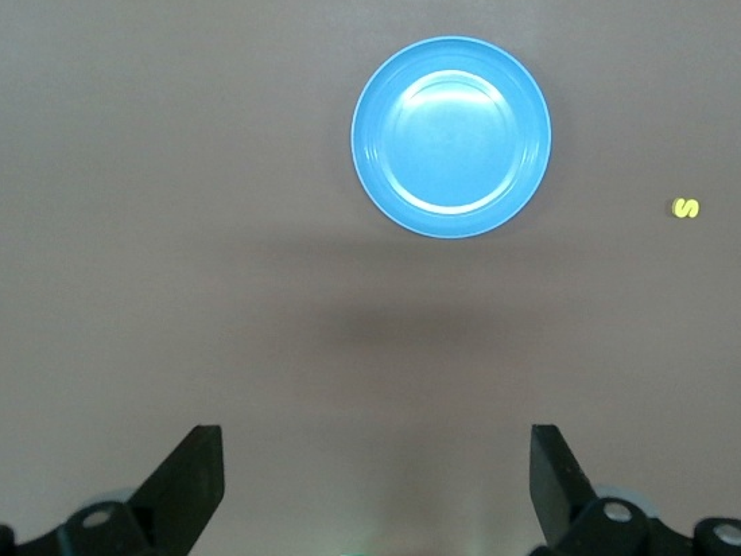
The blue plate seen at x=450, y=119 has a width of 0.197 m.
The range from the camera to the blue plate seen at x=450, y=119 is 0.532 m.
